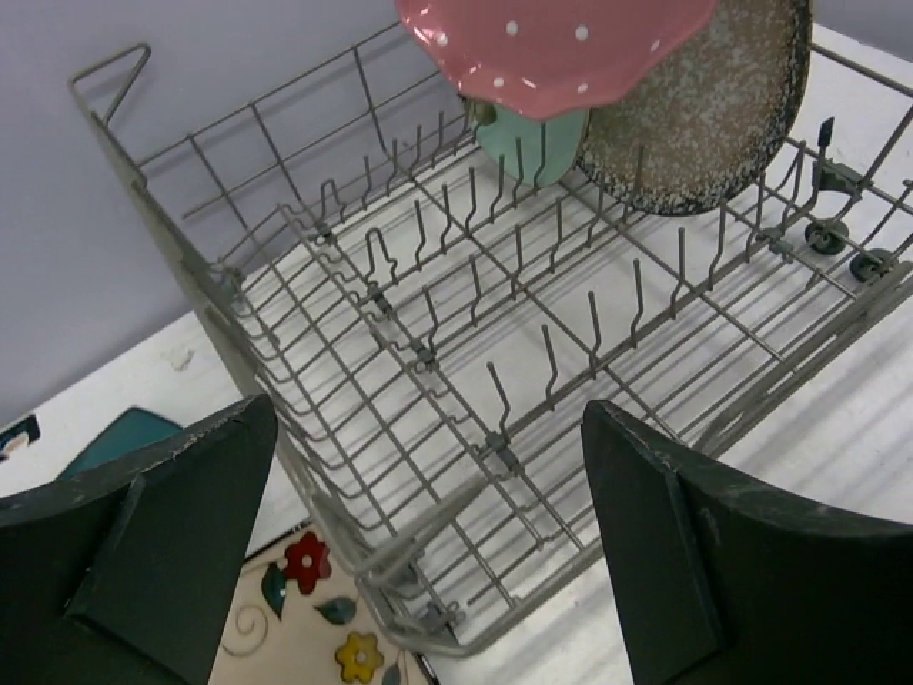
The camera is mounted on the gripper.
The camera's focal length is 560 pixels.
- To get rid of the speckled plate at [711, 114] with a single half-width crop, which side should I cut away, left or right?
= right
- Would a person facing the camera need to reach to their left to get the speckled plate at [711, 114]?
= yes
